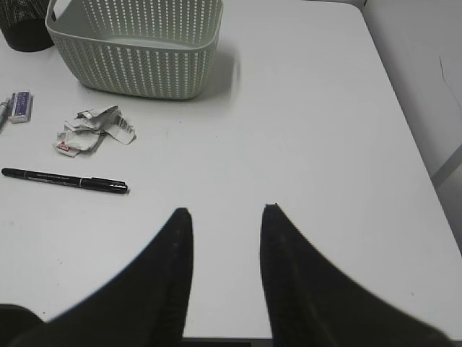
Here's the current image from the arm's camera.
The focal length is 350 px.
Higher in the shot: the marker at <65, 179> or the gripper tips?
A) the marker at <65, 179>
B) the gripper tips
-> A
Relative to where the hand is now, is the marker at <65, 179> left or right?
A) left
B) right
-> A
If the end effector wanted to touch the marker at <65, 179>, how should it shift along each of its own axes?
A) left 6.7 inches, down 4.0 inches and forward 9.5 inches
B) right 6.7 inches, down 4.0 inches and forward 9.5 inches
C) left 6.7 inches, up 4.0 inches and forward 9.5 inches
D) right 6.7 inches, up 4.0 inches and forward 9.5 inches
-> A
